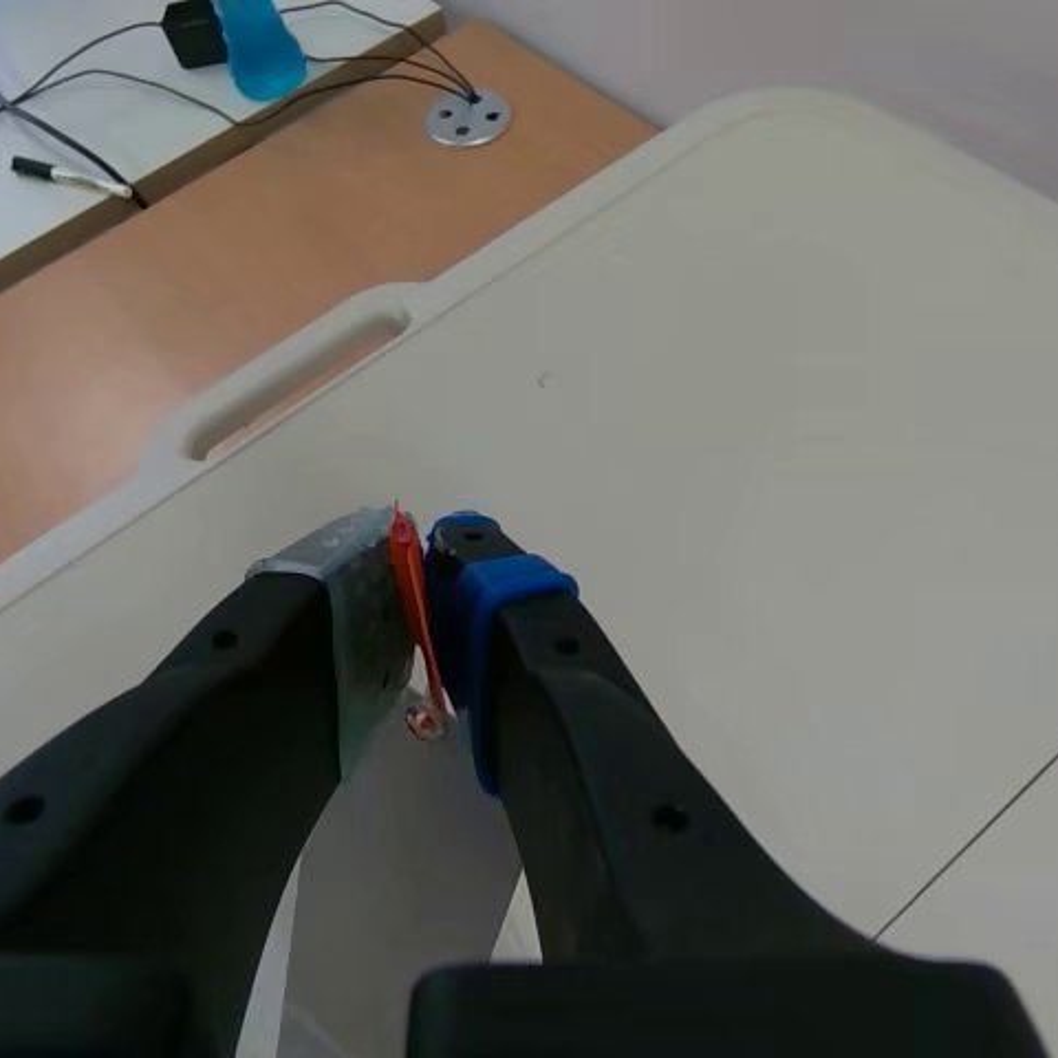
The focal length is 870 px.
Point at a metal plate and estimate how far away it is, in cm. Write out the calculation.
Pixel: (459, 122)
Endpoints: (426, 122), (511, 116)
Apparent size = √((511 − 426)² + (122 − 116)²) = 85 px
True size ≈ 7.6 cm
Distance = focal length × true size / apparent size = 870 × 7.6 / 85 = 77.8 cm
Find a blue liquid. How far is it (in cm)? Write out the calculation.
Pixel: (263, 54)
Endpoints: (230, 53), (295, 40)
Apparent size = √((295 − 230)² + (53 − 40)²) = 66 px
True size ≈ 5.9 cm
Distance = focal length × true size / apparent size = 870 × 5.9 / 66 = 77.8 cm
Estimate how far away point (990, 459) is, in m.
0.286
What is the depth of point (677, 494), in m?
0.294
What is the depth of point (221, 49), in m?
0.805
